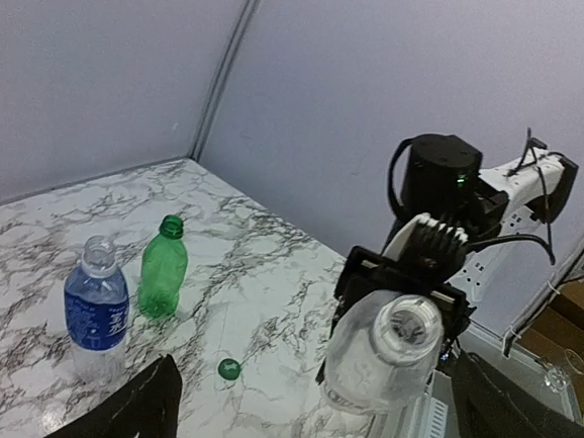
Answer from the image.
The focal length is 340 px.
Find the left/right offset of the shiny blue label relative to the tips of the gripper. (Unit: mm) Leave out the unit. Count left as positive.
+190
Say whether the green cap seen at <229, 367> is left of the gripper. Answer yes or no.
yes
Range to the green bottle in mm? Leave out the unit.
395
